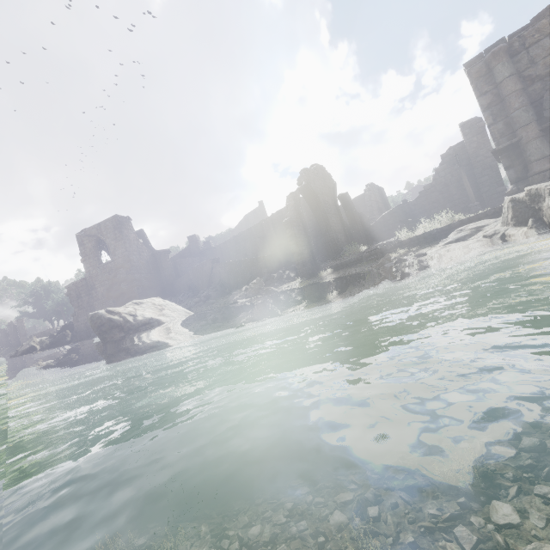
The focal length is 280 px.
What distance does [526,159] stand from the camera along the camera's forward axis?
1021 centimetres

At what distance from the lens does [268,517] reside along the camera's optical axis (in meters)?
2.44

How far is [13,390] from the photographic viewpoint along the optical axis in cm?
1062

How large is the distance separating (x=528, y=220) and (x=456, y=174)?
16682 millimetres

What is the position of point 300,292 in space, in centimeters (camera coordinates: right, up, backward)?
(132, -92, -1435)

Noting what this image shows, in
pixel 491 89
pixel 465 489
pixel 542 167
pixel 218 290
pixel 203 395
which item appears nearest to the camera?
pixel 465 489

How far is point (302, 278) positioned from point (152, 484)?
13.7 m

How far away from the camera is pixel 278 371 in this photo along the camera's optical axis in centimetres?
671

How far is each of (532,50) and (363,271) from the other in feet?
32.0

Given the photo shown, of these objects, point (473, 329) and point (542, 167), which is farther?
point (542, 167)

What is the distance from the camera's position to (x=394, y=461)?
2.63 m

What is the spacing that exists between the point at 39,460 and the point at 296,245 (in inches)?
540

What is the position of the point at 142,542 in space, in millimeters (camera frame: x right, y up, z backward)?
(-1252, -2525, -2594)

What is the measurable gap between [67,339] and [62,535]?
3696 cm

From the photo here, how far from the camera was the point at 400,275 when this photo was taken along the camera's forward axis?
920 cm

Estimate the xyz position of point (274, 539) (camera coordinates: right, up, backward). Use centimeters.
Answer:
(0, -212, -221)

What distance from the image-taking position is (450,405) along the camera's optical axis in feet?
10.4

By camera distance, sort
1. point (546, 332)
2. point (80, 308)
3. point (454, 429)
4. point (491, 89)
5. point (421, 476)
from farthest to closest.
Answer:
point (80, 308) > point (491, 89) > point (546, 332) > point (454, 429) > point (421, 476)

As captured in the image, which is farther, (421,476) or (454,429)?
(454,429)

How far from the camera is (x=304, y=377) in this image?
5676 mm

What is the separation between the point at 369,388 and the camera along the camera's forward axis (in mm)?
4254

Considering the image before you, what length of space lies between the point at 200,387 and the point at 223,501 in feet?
15.0
